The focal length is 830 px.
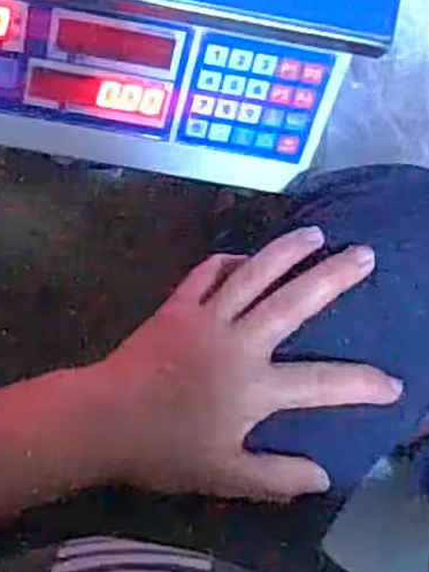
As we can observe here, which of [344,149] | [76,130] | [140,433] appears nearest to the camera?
[140,433]

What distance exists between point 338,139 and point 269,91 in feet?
0.576

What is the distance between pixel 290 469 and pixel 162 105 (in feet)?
0.687

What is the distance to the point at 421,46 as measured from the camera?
0.663 metres

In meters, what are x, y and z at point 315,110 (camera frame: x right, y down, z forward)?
(0.060, -0.103, 0.483)

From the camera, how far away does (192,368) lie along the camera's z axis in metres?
0.421

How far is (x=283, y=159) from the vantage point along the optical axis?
50.6cm

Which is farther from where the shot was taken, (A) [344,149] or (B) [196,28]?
(A) [344,149]

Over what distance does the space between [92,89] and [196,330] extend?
15.3 centimetres

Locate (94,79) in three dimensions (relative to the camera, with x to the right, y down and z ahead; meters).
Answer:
(-0.069, -0.119, 0.464)

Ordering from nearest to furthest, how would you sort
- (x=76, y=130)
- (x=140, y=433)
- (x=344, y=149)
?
(x=140, y=433), (x=76, y=130), (x=344, y=149)

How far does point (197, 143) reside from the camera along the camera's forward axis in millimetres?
494

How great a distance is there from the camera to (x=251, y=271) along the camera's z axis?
17.05 inches

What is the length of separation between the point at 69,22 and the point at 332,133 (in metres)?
0.264

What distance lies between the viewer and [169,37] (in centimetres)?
44.7

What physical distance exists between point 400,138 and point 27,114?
0.301 metres

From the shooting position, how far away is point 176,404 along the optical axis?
41.6cm

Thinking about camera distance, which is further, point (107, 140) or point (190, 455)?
point (107, 140)

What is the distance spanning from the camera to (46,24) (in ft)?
1.435

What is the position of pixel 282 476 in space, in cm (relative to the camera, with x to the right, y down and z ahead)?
(3.2, 9.0, 42.6)

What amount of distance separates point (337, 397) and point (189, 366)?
7.3 centimetres

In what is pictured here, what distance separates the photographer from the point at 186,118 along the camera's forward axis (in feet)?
1.578

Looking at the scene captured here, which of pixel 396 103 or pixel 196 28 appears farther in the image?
pixel 396 103
